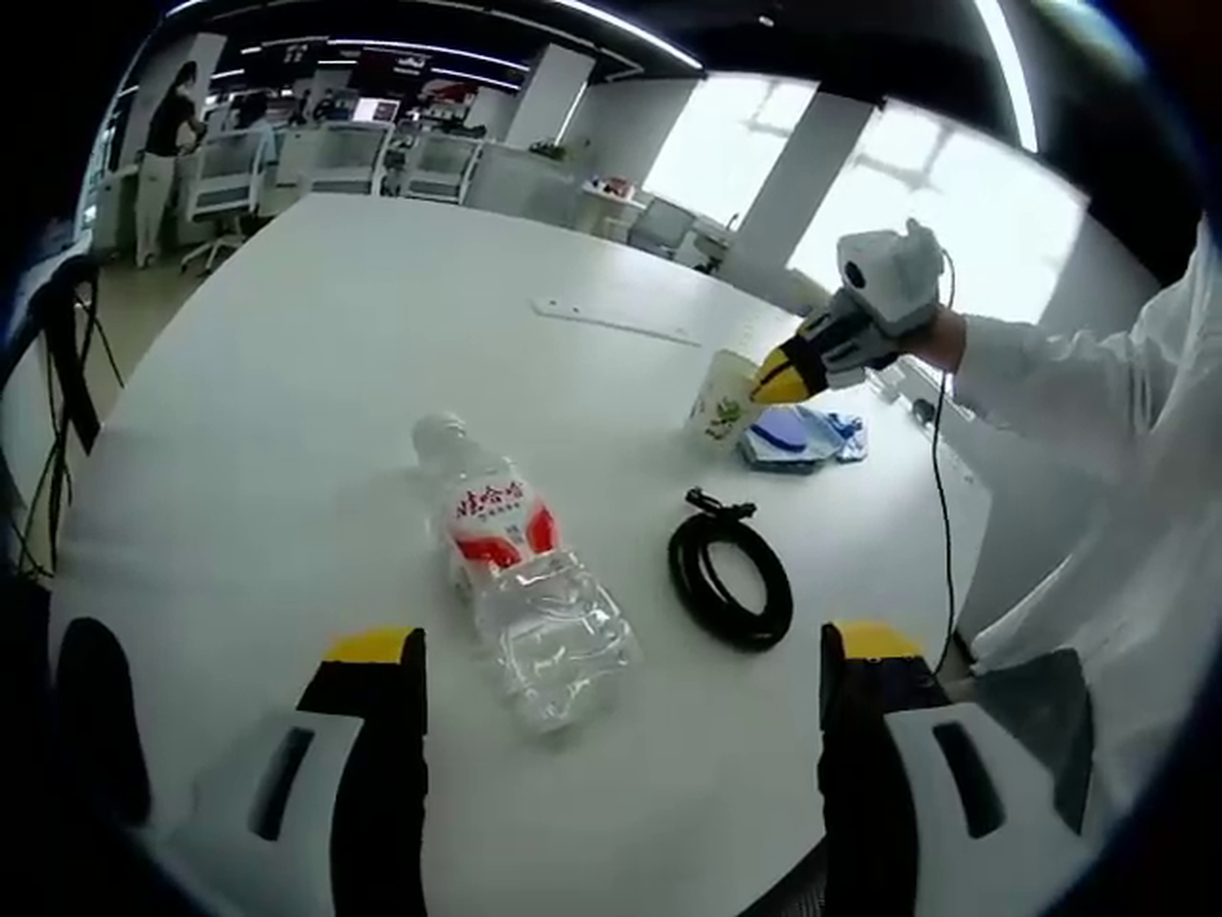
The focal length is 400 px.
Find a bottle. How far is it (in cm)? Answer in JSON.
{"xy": [558, 639], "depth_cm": 15.1}
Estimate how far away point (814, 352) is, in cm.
29.5
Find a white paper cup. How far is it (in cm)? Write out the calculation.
Location: (722, 411)
Opposite edges: (699, 390), (759, 415)
Apparent span = sqrt((759 - 699)^2 + (415 - 390)^2) = 65 px
Actual span: about 5.9 cm
Distance = focal length * actual span / apparent span = 400 * 5.9 / 65 = 36.3 cm
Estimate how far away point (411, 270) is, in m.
0.429
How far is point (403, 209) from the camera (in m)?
0.634
